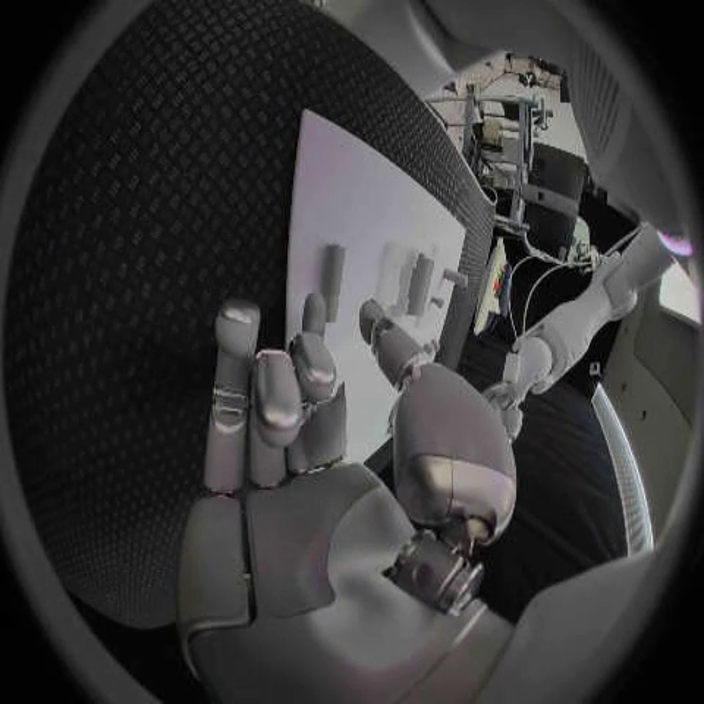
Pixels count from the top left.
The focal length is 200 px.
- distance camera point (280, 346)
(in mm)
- Approximately 156 mm.
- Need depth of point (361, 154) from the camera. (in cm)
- Approximately 13.7 cm.
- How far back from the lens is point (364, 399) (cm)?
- Approximately 26.7 cm.
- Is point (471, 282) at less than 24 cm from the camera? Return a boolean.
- False
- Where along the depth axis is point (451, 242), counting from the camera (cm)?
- Approximately 30.8 cm.
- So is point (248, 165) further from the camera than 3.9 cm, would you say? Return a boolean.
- True
